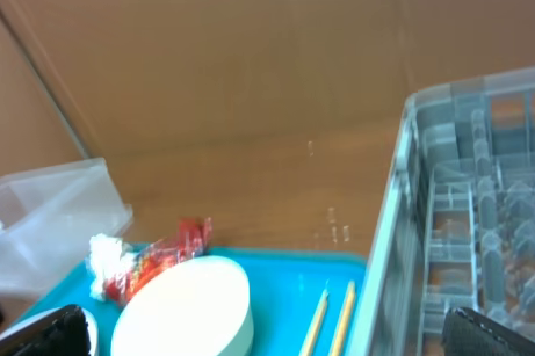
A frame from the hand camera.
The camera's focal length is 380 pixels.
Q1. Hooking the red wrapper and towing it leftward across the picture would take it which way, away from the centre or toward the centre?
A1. away from the centre

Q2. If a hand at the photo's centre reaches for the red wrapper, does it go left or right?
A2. left

